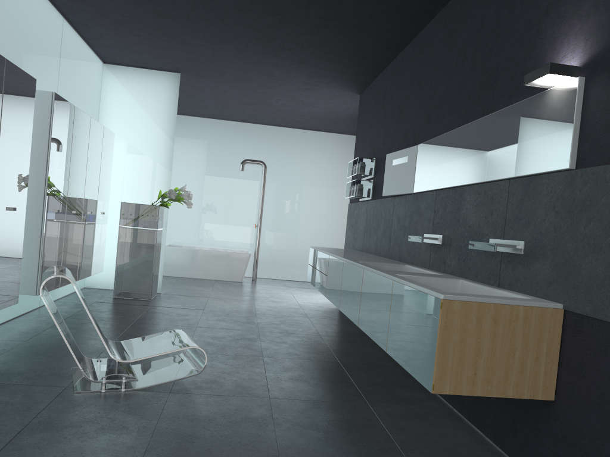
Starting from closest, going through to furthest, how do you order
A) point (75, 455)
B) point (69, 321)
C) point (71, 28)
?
point (75, 455), point (69, 321), point (71, 28)

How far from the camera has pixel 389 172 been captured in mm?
6555

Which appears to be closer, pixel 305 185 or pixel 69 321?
pixel 69 321

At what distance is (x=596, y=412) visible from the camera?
2695 millimetres

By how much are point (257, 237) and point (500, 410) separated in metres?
9.09

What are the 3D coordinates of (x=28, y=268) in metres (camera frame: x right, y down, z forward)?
(-3.00, 0.30, 5.72)

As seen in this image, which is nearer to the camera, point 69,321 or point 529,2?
point 529,2

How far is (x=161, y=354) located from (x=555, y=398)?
2792 mm

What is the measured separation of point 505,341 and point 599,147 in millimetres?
1176

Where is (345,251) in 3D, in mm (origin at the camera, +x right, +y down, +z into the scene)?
(576, 164, 7566)

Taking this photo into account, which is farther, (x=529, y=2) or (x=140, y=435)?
(x=529, y=2)

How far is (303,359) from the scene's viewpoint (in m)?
5.53

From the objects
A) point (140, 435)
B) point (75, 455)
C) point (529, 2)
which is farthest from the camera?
point (529, 2)

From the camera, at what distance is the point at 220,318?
737cm

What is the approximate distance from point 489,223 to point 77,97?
20.6 ft

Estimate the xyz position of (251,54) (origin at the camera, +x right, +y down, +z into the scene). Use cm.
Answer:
(-77, -268, 762)

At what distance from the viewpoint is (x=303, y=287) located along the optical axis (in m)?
12.1

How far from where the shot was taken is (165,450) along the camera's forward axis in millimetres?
3096

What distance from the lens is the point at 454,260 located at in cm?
457

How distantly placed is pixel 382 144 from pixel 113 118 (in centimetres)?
457

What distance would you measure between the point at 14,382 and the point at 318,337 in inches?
141

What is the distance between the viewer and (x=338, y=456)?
3.25m

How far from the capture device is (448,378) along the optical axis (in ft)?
9.67
